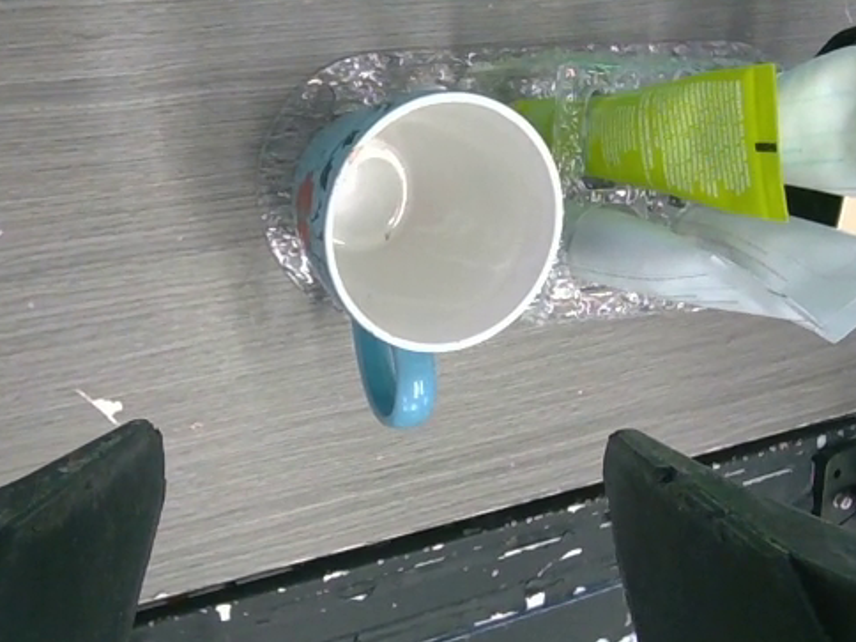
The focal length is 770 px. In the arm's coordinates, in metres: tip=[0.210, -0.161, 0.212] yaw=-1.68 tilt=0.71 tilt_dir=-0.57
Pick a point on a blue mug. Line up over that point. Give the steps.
Blue mug: at (428, 183)
Where the gripper would land: (221, 282)
Error right in the image ~ 0.082 m
Error up in the image ~ 0.042 m
Image right, in the arm's axes = (cos(yaw), sin(yaw)) = (cos(-1.68), sin(-1.68)) = (-0.109, -0.994)
Image up, in the arm's axes = (-sin(yaw), cos(yaw)) = (0.994, -0.109)
Move = error right * image right + error up * image up = 0.082 * (-0.109, -0.994) + 0.042 * (0.994, -0.109) = (0.033, -0.086) m
Goal = tip + move = (0.210, -0.161) + (0.033, -0.086) = (0.243, -0.247) m
Distance to move = sqrt(0.033**2 + (-0.086)**2) = 0.092 m
Lined up to begin with (within 0.02 m)? 0.092 >= 0.02, so no
